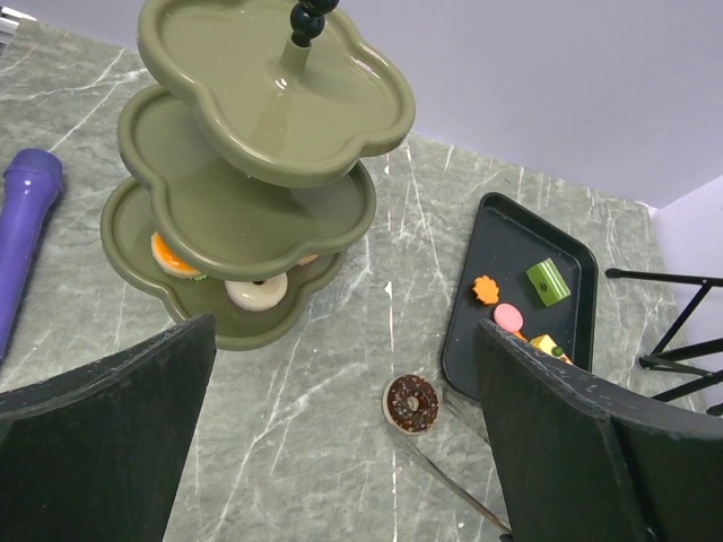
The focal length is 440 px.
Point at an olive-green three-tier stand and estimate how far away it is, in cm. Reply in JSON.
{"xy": [242, 149], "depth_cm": 27.2}
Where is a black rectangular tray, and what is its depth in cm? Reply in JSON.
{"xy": [513, 239], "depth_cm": 72.3}
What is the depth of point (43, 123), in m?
0.51
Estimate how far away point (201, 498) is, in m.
0.42
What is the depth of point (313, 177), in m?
0.28
